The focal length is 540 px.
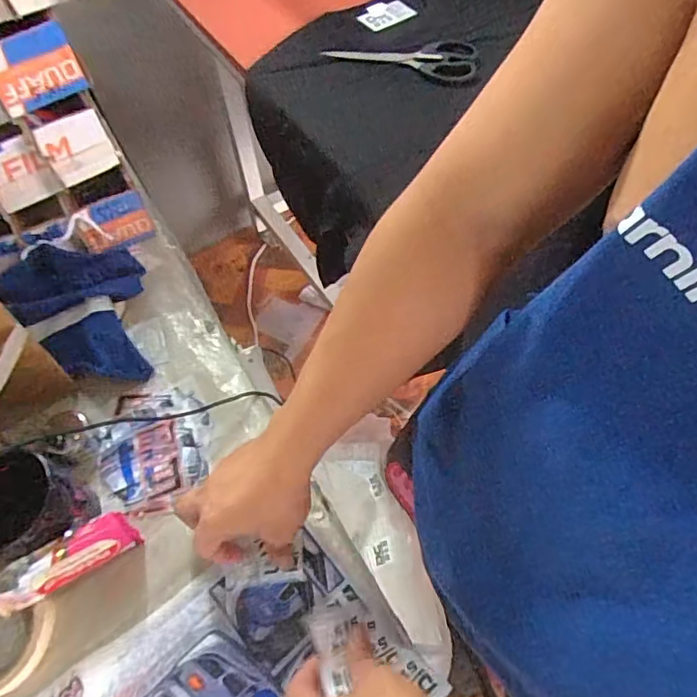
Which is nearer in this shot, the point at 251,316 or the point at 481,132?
the point at 481,132

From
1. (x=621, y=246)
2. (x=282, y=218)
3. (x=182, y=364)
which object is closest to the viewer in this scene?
(x=621, y=246)

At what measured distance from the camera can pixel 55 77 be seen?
55.2cm

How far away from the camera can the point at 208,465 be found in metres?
0.533

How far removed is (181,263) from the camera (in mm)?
678

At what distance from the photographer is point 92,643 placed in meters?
0.467

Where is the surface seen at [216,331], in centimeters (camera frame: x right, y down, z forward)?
(-14.9, -2.0, 61.1)

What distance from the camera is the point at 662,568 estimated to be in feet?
0.810

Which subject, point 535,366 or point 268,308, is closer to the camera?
point 535,366

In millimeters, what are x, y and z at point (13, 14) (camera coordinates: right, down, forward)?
(-319, -318, 502)

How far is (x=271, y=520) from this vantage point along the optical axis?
41.6 cm

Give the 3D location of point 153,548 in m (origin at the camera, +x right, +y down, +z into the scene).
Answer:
(-0.176, 0.179, 0.502)

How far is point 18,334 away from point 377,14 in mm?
565

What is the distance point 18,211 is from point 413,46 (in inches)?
19.73

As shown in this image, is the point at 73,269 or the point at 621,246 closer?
the point at 621,246

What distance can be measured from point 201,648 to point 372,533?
412 millimetres

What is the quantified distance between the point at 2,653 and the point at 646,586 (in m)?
0.481

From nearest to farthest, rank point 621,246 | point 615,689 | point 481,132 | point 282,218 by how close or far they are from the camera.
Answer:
point 621,246 < point 481,132 < point 615,689 < point 282,218

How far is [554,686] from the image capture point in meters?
0.357

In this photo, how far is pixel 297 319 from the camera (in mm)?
1542

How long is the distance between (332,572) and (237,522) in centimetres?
10.7

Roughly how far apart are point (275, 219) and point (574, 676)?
1.272 m

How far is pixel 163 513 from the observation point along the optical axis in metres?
0.517
